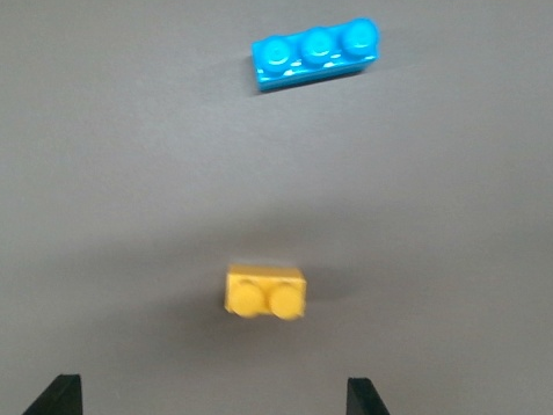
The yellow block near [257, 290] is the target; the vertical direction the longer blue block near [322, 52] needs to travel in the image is down.
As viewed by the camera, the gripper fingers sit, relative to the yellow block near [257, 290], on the left.
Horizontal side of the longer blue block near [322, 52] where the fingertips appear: left
